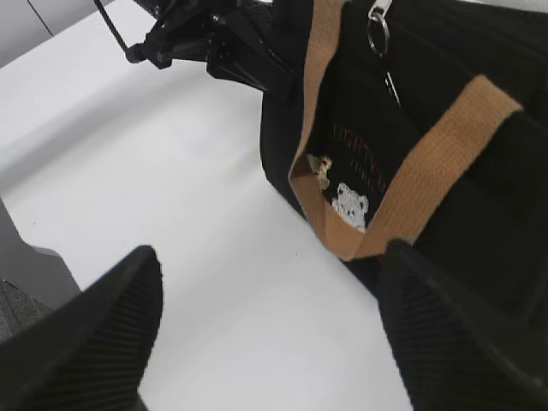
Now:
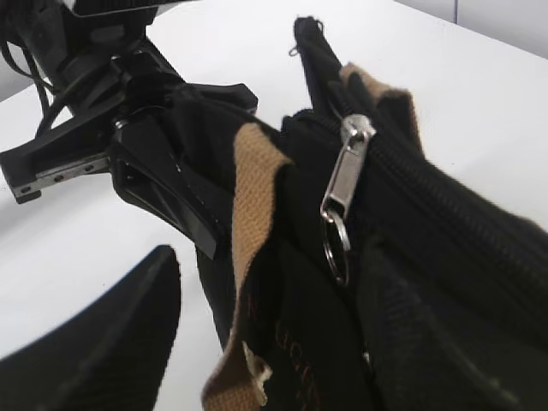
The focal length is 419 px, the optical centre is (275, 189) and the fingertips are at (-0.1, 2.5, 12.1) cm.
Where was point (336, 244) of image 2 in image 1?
[377, 37]
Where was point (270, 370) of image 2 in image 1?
[330, 161]
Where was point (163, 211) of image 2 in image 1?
[246, 78]
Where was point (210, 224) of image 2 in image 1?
[287, 72]
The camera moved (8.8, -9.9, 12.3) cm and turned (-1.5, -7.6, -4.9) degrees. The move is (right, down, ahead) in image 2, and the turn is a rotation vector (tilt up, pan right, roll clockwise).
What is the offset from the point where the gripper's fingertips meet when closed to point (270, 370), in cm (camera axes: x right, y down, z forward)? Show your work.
Same point in image 1: (330, 161)
Lens distortion: small
With the camera's turn undone = (330, 161) rotated by (1.5, 7.6, 4.9) degrees = (391, 156)
Disparity in y = 156 - 370 = -214 px
Pixels from centre = 156 - 189 = -33 px
Depth = (focal length · move down - pixels from centre · move ahead) / disparity = (419 · (-9.9) - (-33) · 12.3) / (-214) = (-4148.1 - (-405.9)) / (-214) = -3742.2 / (-214) = 17.5 cm
Right of the camera = (x - centre x) · depth / focal length = (270 - 275) · 17.5 / 419 = -0.2 cm
Down from the camera = (y - centre y) · depth / focal length = (370 - 189) · 17.5 / 419 = 7.6 cm
From the fingertips = (right, down, depth) - fingertips = (-0.2, 7.6, 17.5) - (-0.1, 2.5, 12.1) = (-0.1, 5.1, 5.4) cm
Would closing now pinch that exact spot? no
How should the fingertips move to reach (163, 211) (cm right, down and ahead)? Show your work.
Same point in image 1: (246, 78)
Lens distortion: small
With the camera's turn undone = (246, 78) rotated by (1.5, 7.6, 4.9) degrees = (312, 66)
Disparity in x = 312 - 163 = 149 px
Pixels from centre = 312 - 275 = 37 px
Depth = (focal length · move right - pixels from centre · move ahead) / disparity = (419 · 8.8 - 37 · 12.3) / 149 = (3687.2 - 455.1) / 149 = 3232.1 / 149 = 21.7 cm
Right of the camera = (x - centre x) · depth / focal length = (163 - 275) · 21.7 / 419 = -5.8 cm
Down from the camera = (y - centre y) · depth / focal length = (211 - 189) · 21.7 / 419 = 1.1 cm
From the fingertips = (right, down, depth) - fingertips = (-5.8, 1.1, 21.7) - (-0.1, 2.5, 12.1) = (-5.7, -1.4, 9.6) cm
Would closing now pinch that exact spot? no
